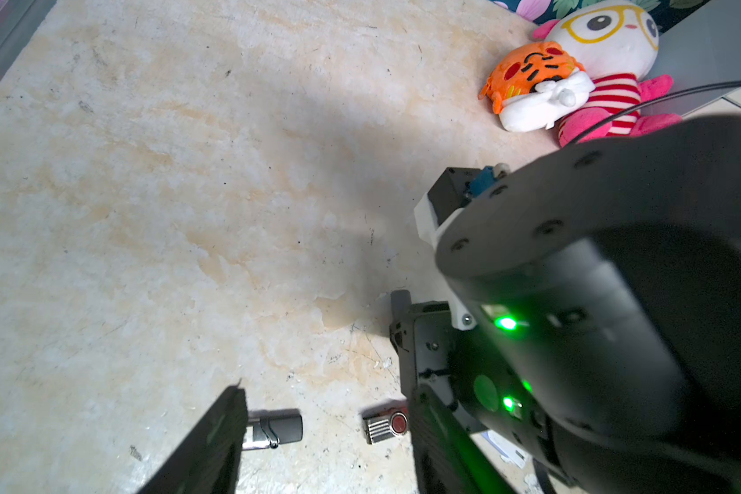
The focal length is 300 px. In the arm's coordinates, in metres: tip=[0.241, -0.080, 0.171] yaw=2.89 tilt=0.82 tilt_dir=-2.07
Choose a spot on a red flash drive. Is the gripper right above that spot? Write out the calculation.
Red flash drive: at (385, 426)
Going straight down, the gripper lands at: (286, 360)
Error right in the image ≈ 0.082 m
Error up in the image ≈ -0.048 m
Image right, in the arm's axes = (cos(yaw), sin(yaw)) = (cos(2.89), sin(2.89)) = (-0.969, 0.249)
Image up, in the arm's axes = (-sin(yaw), cos(yaw)) = (-0.249, -0.969)
Move = error right * image right + error up * image up = 0.082 * (-0.969, 0.249) + (-0.048) * (-0.249, -0.969) = (-0.068, 0.067) m
Target = tip + move = (0.241, -0.080) + (-0.068, 0.067) = (0.173, -0.013) m
Distance to move = sqrt((-0.068)^2 + 0.067^2) = 0.095 m
Lined up (within 0.02 m)? 0.095 >= 0.02, so no
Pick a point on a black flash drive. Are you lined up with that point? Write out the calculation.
Black flash drive: at (278, 429)
Going straight down, the gripper lands at: (286, 360)
Error right in the image ≈ -0.004 m
Error up in the image ≈ -0.045 m
Image right, in the arm's axes = (cos(yaw), sin(yaw)) = (cos(2.89), sin(2.89)) = (-0.969, 0.249)
Image up, in the arm's axes = (-sin(yaw), cos(yaw)) = (-0.249, -0.969)
Move = error right * image right + error up * image up = -0.004 * (-0.969, 0.249) + (-0.045) * (-0.249, -0.969) = (0.015, 0.043) m
Target = tip + move = (0.241, -0.080) + (0.015, 0.043) = (0.256, -0.037) m
Distance to move = sqrt(0.015^2 + 0.043^2) = 0.046 m
Lined up (within 0.02 m)? 0.046 >= 0.02, so no
